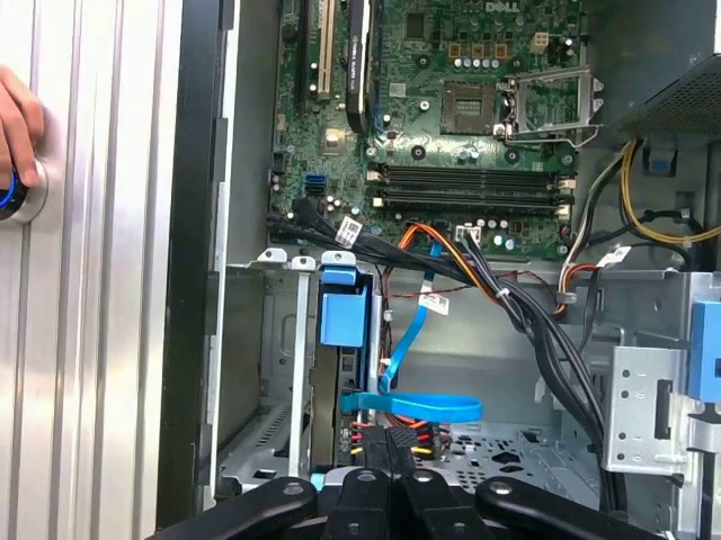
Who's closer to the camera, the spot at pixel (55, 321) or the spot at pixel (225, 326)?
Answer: The spot at pixel (225, 326).
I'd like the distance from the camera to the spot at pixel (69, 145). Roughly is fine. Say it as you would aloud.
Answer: Forty-one centimetres.
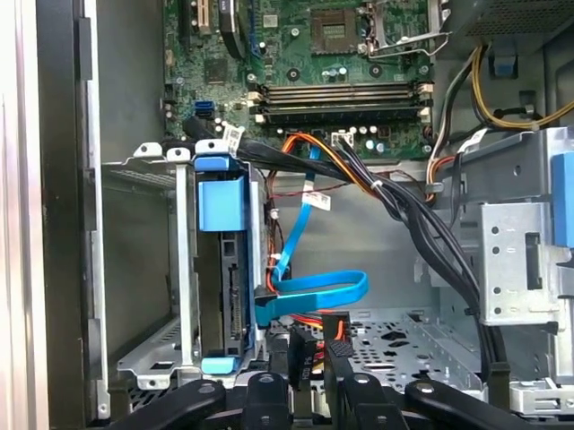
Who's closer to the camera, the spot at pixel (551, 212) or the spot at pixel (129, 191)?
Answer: The spot at pixel (551, 212).
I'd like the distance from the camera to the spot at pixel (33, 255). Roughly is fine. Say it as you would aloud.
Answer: Thirty-five centimetres.
